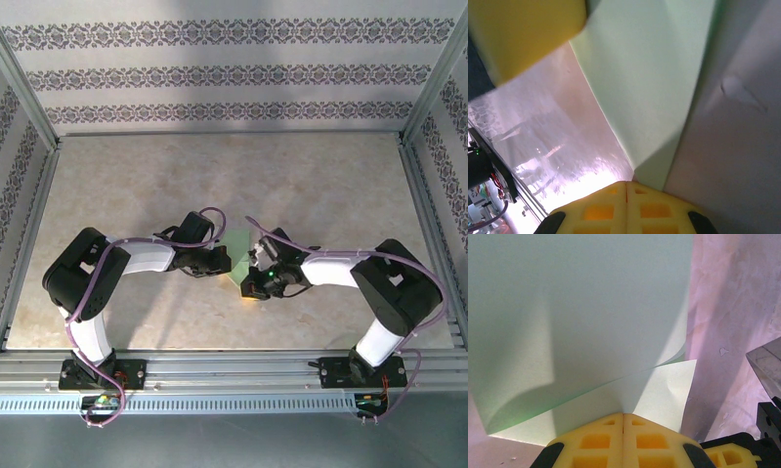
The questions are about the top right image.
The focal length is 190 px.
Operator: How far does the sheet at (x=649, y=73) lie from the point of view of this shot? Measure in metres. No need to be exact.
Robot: ~0.06 m
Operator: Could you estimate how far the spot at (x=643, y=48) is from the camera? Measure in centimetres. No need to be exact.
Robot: ~6 cm
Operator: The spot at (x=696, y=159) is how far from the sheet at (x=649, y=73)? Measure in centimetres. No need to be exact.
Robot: ~3 cm
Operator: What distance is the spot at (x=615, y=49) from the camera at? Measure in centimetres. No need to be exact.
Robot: ~7 cm
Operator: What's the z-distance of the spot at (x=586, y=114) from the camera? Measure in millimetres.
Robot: ~96 mm
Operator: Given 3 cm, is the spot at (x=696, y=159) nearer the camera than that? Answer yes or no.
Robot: no
